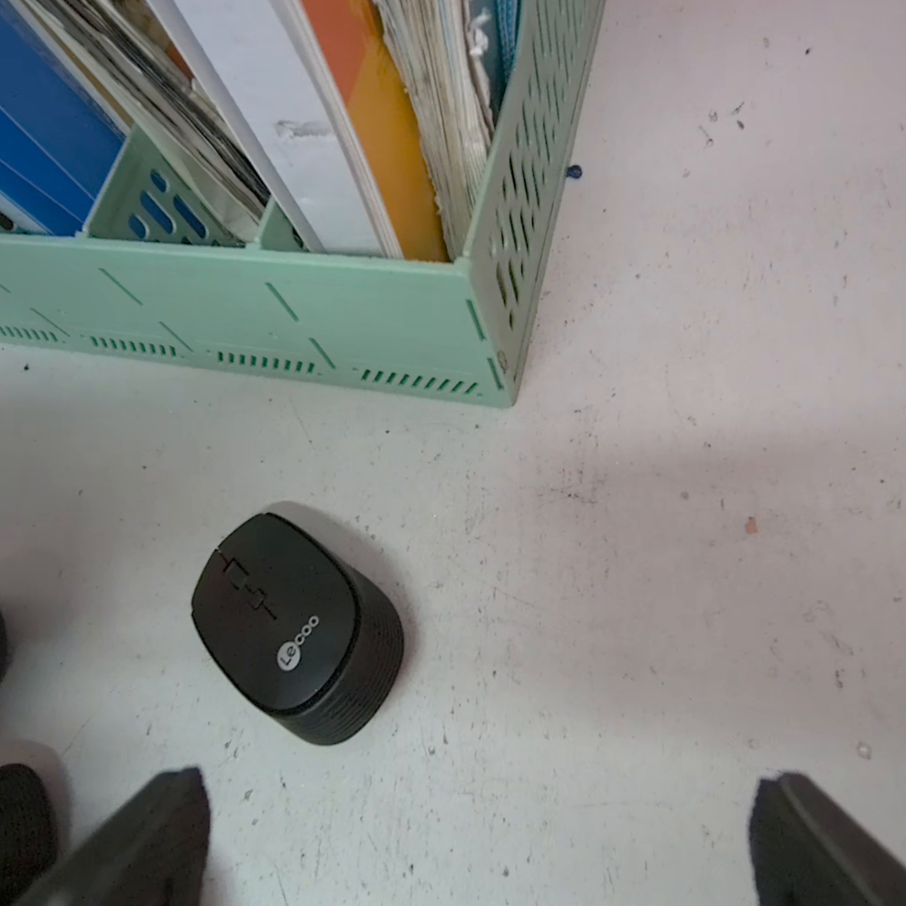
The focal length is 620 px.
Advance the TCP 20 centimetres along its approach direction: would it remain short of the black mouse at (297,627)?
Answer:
No.
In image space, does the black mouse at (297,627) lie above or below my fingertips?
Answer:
Above.
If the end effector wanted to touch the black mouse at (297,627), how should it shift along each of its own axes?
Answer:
7.4 centimetres to the left, then 6.6 centimetres down, then 11.6 centimetres forward.
